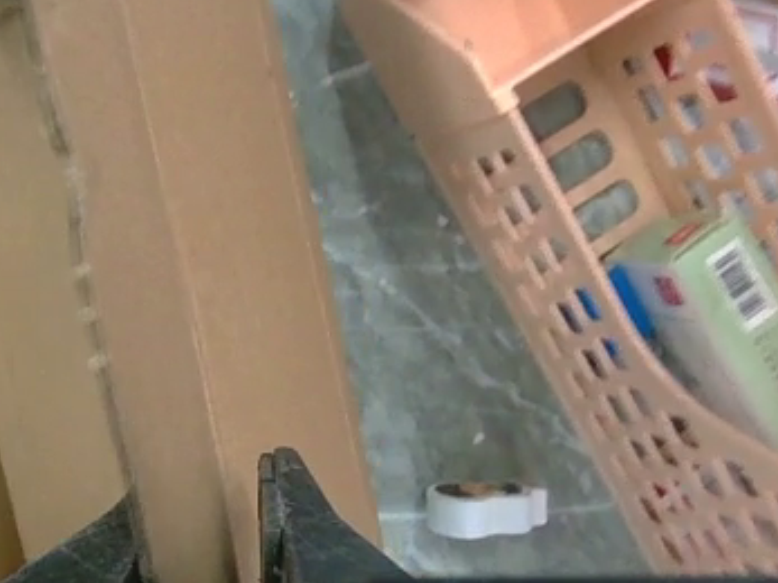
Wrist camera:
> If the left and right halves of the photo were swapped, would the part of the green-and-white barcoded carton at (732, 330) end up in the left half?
Yes.
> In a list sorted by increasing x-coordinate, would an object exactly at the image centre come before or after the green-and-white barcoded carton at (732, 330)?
Before.
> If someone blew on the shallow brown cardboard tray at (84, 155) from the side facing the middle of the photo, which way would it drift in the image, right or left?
Left.
